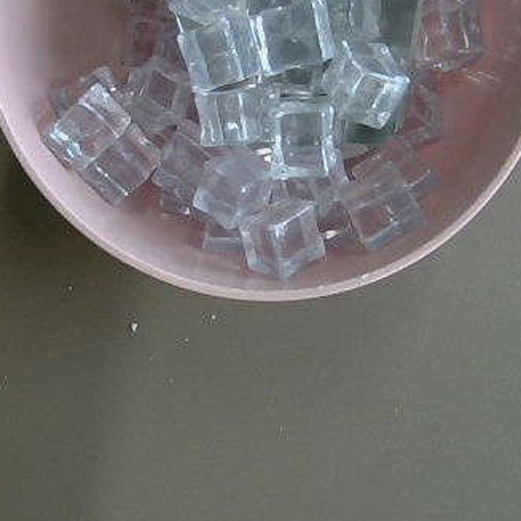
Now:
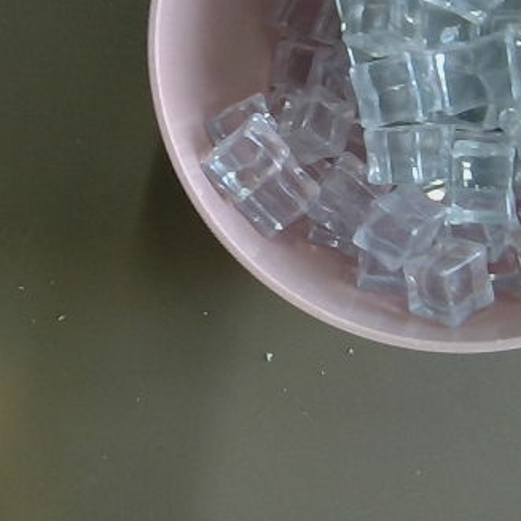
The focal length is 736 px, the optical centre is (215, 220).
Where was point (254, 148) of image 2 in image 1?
[90, 117]
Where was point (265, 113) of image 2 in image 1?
[109, 86]
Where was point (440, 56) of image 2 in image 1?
[258, 21]
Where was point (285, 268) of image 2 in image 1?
[127, 231]
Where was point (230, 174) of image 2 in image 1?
[74, 145]
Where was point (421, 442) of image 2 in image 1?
[284, 401]
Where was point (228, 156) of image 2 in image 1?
[71, 127]
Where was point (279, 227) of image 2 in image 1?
[126, 195]
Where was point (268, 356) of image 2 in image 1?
[133, 326]
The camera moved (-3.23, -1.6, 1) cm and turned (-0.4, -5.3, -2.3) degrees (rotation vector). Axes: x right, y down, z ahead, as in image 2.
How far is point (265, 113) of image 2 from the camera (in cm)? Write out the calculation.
Same point in image 1: (109, 86)
Lens distortion: small
Corrected for the turn = (109, 86) rotated by (0.4, 5.3, 2.3) degrees = (183, 79)
Parallax in x = 183 − 265 = -82 px
Pixels from centre = 183 − 215 = -32 px
Depth = (focal length × move right − pixels from centre × move ahead) ÷ parallax = (736 × (-3.23) − (-32) × 1) ÷ (-82) = (-2377.28 − (-32)) ÷ (-82) = -2345.28 ÷ (-82) = 28.6 cm
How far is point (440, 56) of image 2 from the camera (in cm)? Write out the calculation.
Same point in image 1: (258, 21)
Lens distortion: small
Corrected for the turn = (258, 21) rotated by (0.4, 5.3, 2.3) degrees = (335, 17)
Parallax in x = 335 − 440 = -105 px
Pixels from centre = 335 − 215 = 120 px
Depth = (focal length × move right − pixels from centre × move ahead) ÷ parallax = (736 × (-3.23) − 120 × 1) ÷ (-105) = (-2377.28 − 120) ÷ (-105) = -2497.28 ÷ (-105) = 23.8 cm
